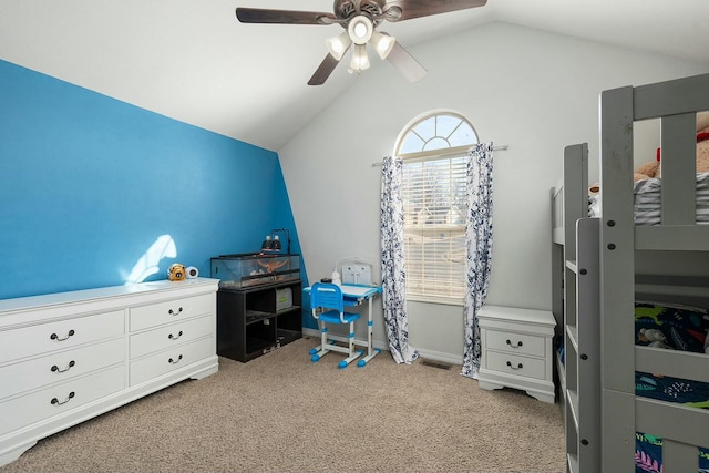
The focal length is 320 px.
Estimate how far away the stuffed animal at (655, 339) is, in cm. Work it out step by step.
Edges: (636, 342), (671, 346)
Actual size ≈ 16.8 cm
Size in the image = sqrt((671 - 636)^2 + (346 - 342)^2) = 35 px
Depth = focal length * actual size / size in the image = 320 * 16.8 / 35 = 153.6 cm
